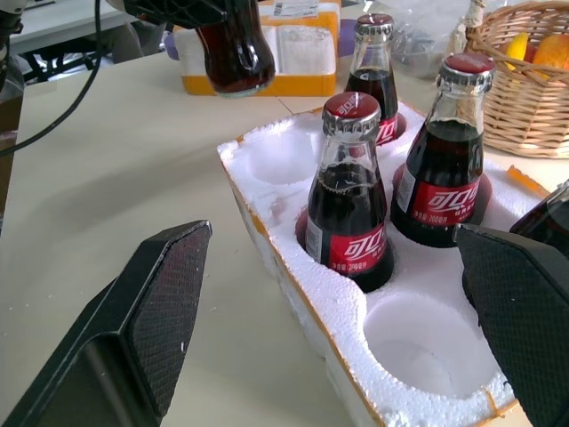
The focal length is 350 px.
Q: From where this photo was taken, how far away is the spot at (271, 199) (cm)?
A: 25.1
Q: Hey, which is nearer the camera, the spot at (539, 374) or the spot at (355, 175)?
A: spot at (539, 374)
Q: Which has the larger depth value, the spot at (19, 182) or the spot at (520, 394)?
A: spot at (19, 182)
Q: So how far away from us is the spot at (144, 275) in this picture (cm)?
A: 6.6
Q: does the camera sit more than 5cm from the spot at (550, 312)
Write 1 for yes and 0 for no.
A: 1
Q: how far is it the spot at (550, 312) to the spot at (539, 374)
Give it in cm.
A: 1.3
